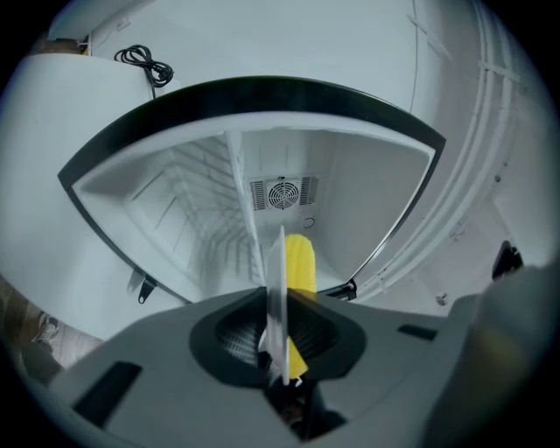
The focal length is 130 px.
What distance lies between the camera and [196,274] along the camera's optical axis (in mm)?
288

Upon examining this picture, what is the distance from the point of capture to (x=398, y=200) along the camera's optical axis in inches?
6.32

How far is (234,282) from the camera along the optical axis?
1.115 ft

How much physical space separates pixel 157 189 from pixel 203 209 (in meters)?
0.141

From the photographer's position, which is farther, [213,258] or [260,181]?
[213,258]

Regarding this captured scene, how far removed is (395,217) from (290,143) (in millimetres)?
245

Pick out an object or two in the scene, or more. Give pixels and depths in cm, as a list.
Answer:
- round fan grille (283, 193): 33.3 cm

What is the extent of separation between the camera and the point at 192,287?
0.841ft

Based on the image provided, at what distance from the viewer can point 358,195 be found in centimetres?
24.6

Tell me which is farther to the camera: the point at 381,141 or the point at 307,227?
the point at 307,227

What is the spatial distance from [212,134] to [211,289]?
1.199ft

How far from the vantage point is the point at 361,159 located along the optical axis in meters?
0.213

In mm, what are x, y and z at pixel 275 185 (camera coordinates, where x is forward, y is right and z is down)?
(313, -9, -97)

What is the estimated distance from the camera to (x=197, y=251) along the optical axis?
313 mm

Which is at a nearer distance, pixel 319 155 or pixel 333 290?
pixel 319 155

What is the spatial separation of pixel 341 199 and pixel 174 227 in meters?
0.384

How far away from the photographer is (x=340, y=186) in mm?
297

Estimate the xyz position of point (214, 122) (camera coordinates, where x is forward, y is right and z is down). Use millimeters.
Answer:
(63, -39, -62)
